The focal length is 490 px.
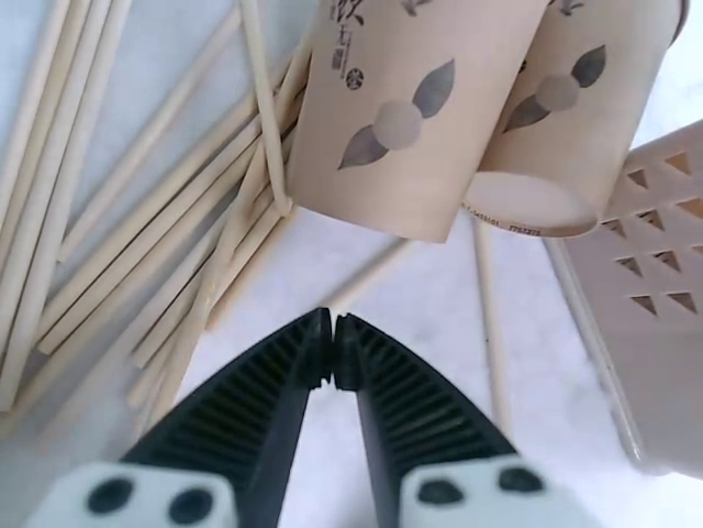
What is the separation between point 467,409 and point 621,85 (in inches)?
4.79

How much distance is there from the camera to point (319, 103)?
0.144 metres

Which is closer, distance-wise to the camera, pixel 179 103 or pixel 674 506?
pixel 179 103

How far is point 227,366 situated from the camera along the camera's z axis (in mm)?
109

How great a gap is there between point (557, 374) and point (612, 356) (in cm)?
3.0

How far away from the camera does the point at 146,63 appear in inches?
6.94

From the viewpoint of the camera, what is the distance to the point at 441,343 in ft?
0.662

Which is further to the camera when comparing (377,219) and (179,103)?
(179,103)

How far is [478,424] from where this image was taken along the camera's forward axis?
9.2 centimetres

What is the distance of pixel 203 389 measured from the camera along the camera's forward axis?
10.2 cm

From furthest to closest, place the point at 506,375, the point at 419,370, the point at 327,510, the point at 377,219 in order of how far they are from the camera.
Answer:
1. the point at 506,375
2. the point at 327,510
3. the point at 377,219
4. the point at 419,370

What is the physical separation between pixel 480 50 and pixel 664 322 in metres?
0.136

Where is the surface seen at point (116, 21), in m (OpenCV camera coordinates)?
(-0.085, -0.085, 0.173)

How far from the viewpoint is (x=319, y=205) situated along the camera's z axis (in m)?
0.146

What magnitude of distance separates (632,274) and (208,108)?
0.175 metres

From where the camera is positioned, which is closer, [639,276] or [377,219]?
[377,219]

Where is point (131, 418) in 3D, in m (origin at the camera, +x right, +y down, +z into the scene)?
(-0.072, 0.048, 0.155)

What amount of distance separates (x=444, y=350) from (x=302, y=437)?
0.066 metres

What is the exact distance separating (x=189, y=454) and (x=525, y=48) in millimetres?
135

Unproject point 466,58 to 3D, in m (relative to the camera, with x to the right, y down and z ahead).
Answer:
(0.028, -0.054, 0.131)

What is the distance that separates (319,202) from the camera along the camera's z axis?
146 millimetres

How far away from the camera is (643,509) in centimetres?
22.5

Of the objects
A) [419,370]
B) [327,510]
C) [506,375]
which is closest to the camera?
[419,370]
